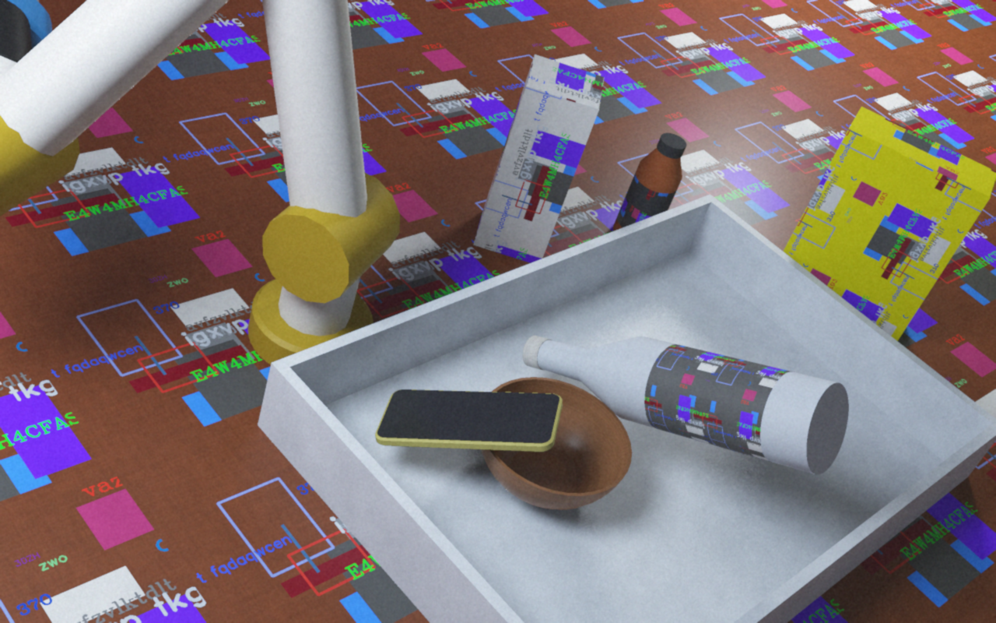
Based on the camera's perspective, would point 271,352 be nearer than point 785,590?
No

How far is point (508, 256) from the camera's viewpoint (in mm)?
1350

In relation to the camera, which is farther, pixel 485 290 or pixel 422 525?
pixel 485 290

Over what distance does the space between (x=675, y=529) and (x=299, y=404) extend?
35.1 cm

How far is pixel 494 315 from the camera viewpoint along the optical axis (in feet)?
3.998

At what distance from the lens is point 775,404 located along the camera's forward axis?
998 mm

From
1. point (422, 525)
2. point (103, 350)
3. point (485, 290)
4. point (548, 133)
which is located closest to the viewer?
point (422, 525)

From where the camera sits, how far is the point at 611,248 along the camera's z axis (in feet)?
4.274

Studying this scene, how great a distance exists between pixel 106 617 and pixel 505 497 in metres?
0.347

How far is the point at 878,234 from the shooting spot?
1.365 m

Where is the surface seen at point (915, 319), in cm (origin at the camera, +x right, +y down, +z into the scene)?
(49.0, 1.0, 147.6)

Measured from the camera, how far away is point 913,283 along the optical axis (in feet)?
4.512

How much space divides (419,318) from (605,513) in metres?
0.239

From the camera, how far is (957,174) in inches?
51.52

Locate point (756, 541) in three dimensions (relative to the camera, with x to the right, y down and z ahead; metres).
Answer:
(0.232, 0.206, 1.128)

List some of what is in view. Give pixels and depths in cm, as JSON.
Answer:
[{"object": "bottle", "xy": [708, 397], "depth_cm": 103.2}, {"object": "phone", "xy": [470, 420], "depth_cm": 105.2}]

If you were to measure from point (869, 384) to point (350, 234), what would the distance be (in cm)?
60.2

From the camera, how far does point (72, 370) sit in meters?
1.063
